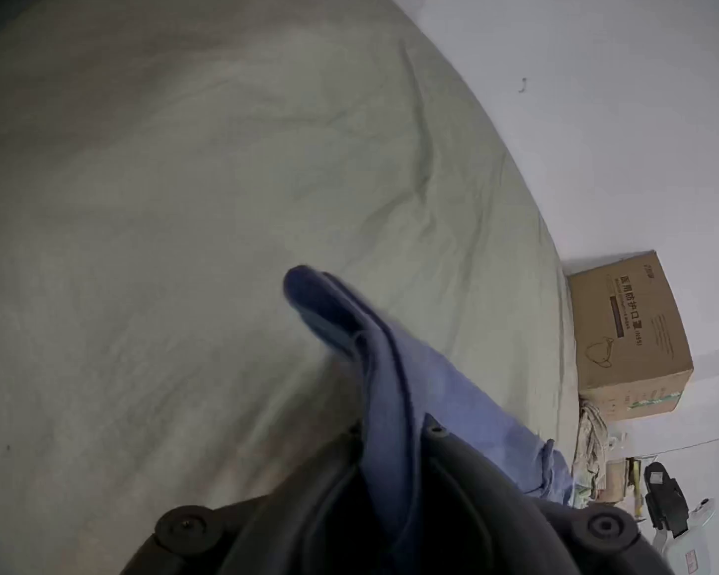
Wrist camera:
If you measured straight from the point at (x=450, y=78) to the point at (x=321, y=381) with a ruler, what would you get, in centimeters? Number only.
76
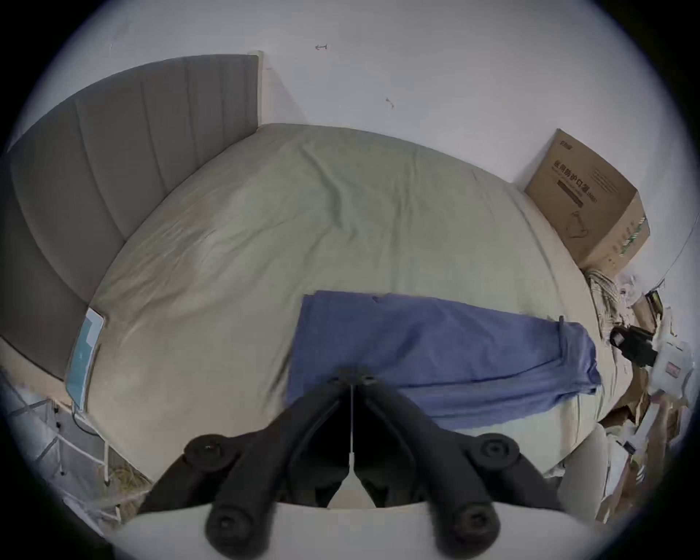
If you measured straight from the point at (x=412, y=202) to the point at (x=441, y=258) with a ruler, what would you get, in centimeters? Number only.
17
